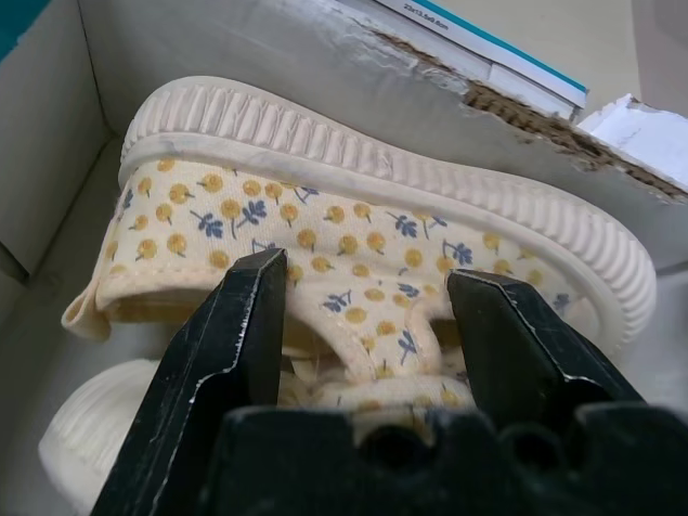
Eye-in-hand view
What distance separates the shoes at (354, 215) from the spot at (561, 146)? Roughly 5.5 centimeters
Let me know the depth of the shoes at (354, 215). Roughly 11.6 centimeters
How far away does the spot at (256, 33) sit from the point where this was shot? Roughly 10.3 centimeters
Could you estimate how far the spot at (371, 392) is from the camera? Roughly 8.6 centimeters
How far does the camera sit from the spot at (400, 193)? Roughly 11.5 centimeters
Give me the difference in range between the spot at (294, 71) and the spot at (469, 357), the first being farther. Roughly 2.5 centimeters
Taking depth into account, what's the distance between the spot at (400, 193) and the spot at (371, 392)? Roughly 5.4 centimeters
